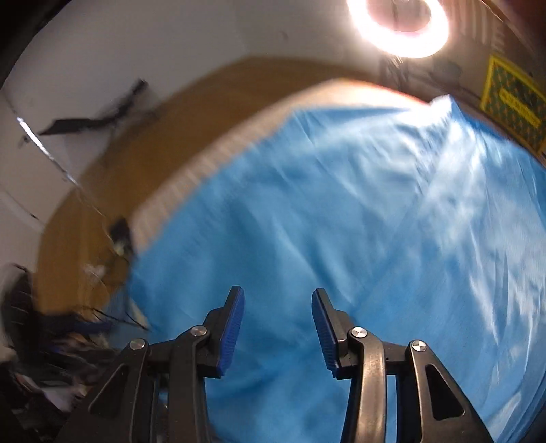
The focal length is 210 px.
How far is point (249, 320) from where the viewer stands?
0.19 m

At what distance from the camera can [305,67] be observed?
1.21 m

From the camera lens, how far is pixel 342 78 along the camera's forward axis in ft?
3.36

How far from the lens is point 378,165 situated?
0.789 ft

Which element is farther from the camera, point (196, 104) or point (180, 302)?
point (196, 104)

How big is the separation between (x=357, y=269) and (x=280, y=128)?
0.915ft

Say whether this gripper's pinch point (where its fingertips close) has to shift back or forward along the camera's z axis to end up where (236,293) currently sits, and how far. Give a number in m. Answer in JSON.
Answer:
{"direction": "back", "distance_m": 0.028}

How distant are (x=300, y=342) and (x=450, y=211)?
22.5 cm

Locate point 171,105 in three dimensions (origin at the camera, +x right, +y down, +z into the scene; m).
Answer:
(-0.947, -1.212, 1.479)

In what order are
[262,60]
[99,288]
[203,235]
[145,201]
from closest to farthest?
1. [203,235]
2. [99,288]
3. [145,201]
4. [262,60]

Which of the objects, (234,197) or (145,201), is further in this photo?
(145,201)

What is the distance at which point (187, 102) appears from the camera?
1385 mm

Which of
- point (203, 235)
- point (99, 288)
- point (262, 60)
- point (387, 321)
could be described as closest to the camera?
point (387, 321)

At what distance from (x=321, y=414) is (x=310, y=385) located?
1.22 inches

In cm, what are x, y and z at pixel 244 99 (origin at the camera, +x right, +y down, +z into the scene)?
(-19.0, -87.5, 111.2)

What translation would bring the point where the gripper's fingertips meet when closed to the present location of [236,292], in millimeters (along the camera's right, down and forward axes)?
(-20, -9, -27)

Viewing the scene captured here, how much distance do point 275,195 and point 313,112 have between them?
8.96 inches

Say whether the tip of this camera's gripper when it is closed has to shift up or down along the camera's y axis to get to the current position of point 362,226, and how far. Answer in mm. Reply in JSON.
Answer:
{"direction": "up", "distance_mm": 48}

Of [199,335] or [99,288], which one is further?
[99,288]

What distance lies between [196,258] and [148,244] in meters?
0.12

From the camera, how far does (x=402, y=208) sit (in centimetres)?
20.5

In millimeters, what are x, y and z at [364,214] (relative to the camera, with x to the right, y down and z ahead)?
(99, -25, 215)

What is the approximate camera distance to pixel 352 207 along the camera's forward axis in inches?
8.74

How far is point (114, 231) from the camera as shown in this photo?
0.63 m

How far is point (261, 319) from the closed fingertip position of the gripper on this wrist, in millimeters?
73

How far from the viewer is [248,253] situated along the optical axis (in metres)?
0.23

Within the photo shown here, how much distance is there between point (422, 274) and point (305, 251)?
0.12 m
